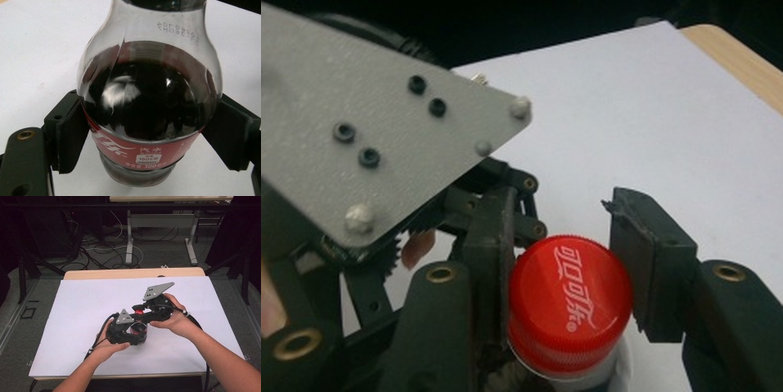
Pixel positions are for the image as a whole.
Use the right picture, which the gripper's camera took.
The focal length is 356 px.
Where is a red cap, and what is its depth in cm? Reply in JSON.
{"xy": [570, 298], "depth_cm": 9.4}
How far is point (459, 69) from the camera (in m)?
0.474
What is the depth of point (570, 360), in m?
0.090
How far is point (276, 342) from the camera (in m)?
0.067
